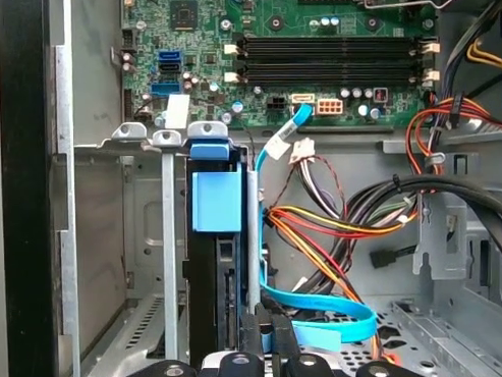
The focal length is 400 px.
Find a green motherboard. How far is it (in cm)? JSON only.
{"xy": [247, 19], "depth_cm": 31.1}
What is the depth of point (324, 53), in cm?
30.7
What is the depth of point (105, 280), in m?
0.267
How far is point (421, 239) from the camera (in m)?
0.275
